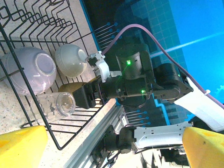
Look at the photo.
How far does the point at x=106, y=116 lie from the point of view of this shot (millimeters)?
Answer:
653 mm
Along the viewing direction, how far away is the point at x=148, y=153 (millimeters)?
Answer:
1061 mm
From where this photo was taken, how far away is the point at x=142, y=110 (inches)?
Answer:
33 in
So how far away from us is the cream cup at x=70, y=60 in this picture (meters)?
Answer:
0.41 m
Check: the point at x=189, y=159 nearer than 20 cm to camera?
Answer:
Yes
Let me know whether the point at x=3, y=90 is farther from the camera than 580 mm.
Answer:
No
